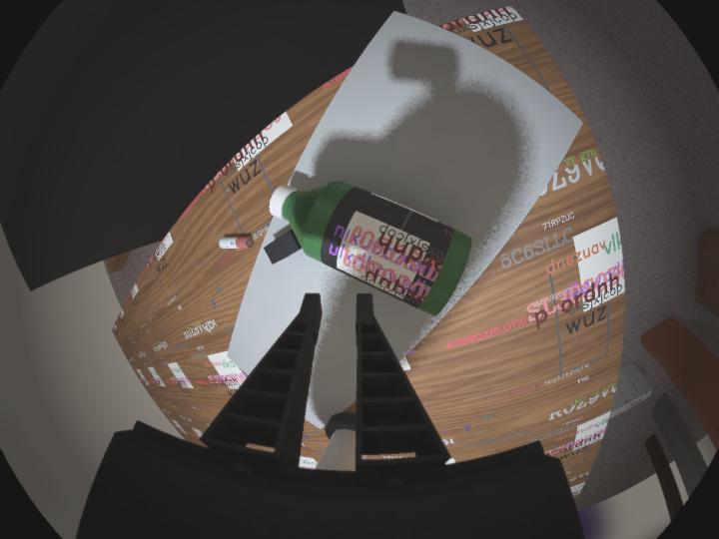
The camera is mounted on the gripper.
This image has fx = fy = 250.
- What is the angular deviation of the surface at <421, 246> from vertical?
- 57°.
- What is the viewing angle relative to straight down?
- 26°.
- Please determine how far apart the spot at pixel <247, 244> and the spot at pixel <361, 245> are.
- 7 inches.
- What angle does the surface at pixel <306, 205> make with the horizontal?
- 41°.
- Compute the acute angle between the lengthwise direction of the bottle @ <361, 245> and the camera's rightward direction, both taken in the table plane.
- 20°.
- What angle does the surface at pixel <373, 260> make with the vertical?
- 86°.
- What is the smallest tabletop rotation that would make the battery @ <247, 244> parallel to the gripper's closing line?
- 3°.
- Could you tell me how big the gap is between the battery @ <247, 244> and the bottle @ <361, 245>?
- 3 inches.
